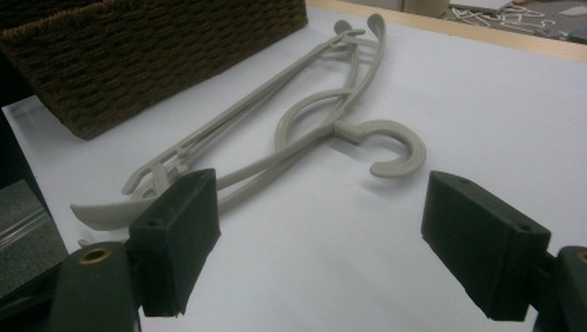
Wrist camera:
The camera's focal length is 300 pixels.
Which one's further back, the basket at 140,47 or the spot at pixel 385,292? the basket at 140,47
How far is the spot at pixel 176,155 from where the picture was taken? 28.6 cm
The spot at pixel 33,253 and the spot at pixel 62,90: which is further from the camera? the spot at pixel 33,253
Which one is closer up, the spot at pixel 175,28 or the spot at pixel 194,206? the spot at pixel 194,206
